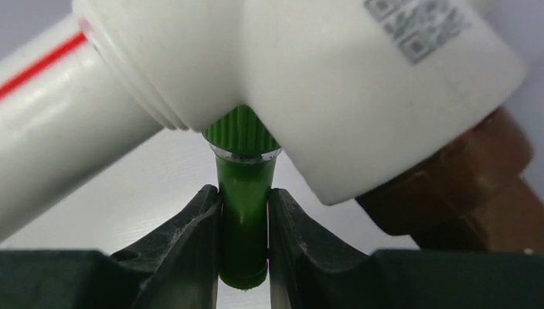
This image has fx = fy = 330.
distant one of the spot at pixel 146,229, the spot at pixel 201,216: the spot at pixel 146,229
distant one of the spot at pixel 279,277, the spot at pixel 270,251: the spot at pixel 270,251
distant one of the spot at pixel 15,286, the spot at pixel 239,172: the spot at pixel 239,172
